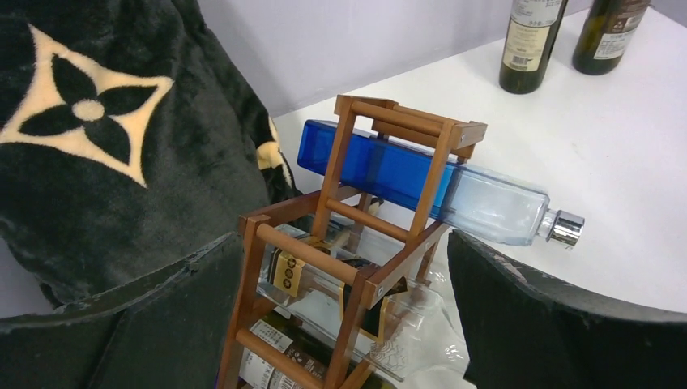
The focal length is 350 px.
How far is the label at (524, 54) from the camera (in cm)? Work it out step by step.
Actual size ≈ 7.1 cm
Endpoints: (521, 71), (529, 27)
Apparent size = √((529 - 521)² + (71 - 27)²) = 45 px
Distance from the camera = focal length × actual size / apparent size = 350 × 7.1 / 45 = 55.2 cm
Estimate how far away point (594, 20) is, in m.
0.55
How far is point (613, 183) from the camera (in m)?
0.49
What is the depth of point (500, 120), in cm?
60.0
